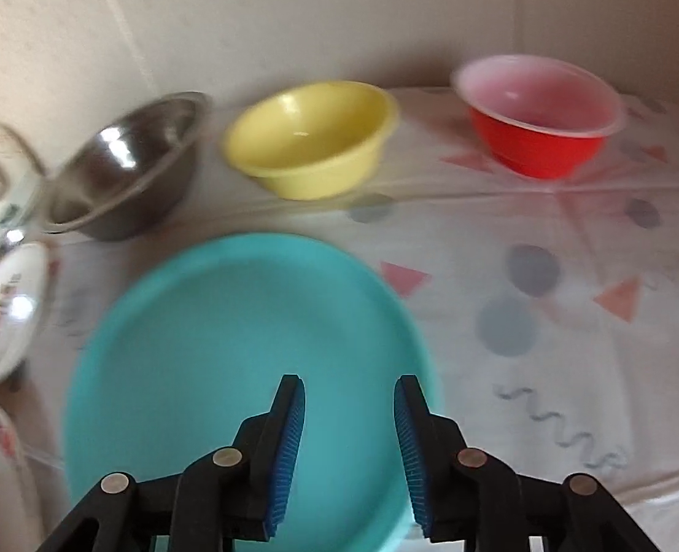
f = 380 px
Question: i need the depth for the teal plate at 210,348
[cm] Format: JSON
Answer: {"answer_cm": 19.1}

Question: For this image, determine the depth of pixel 109,190. [cm] Format: JSON
Answer: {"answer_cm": 31.7}

Question: depth from camera for pixel 165,46
[cm] Format: JSON
Answer: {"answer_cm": 31.6}

Question: how far away is pixel 53,395 from the camera in this shot
[cm] Format: JSON
Answer: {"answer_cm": 19.5}

Question: What depth does the camera see pixel 446,505 at? [cm] Format: JSON
Answer: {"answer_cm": 6.4}

Question: Which is closest to the camera between pixel 269,127 and pixel 341,357? Format: JSON
Answer: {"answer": "pixel 341,357"}

Question: Pixel 461,483 — depth? [cm] Format: JSON
Answer: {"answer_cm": 6.9}

